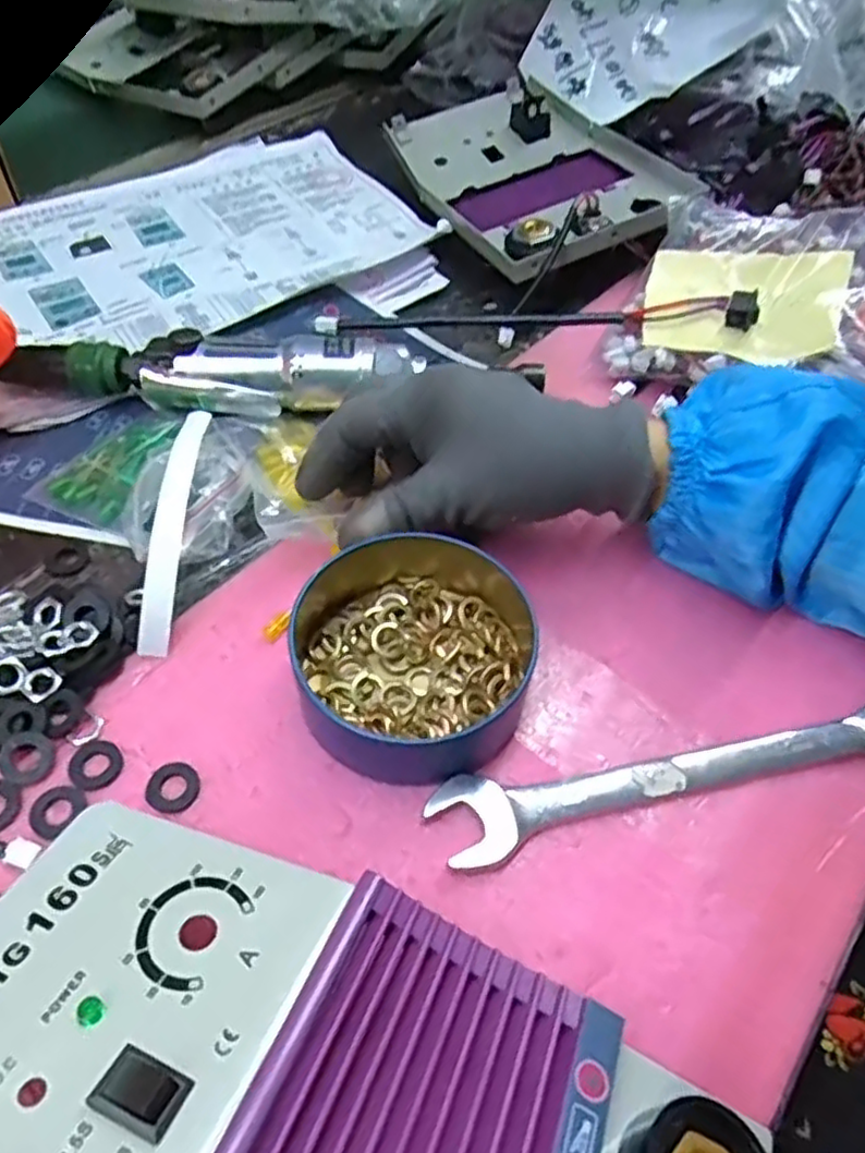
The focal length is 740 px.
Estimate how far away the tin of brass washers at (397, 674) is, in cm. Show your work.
Edge pixels: (288, 652), (538, 652)
Actual size: about 10.4 cm
Size in pixels = 538 - 288 = 250 px
Distance = focal length * actual size / size in pixels = 740 * 10.4 / 250 = 30.8 cm
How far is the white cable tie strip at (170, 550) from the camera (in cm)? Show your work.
Edge pixels: (193, 412), (147, 658)
Actual size: about 11.5 cm
Size in pixels = sqrt((193 - 147)^2 + (658 - 412)^2) = 250 px
Distance = focal length * actual size / size in pixels = 740 * 11.5 / 250 = 34.0 cm
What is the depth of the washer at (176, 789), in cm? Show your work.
Edge pixels: (145, 788), (200, 788)
Actual size: about 2.1 cm
Size in pixels = 200 - 145 = 55 px
Distance = focal length * actual size / size in pixels = 740 * 2.1 / 55 = 28.3 cm
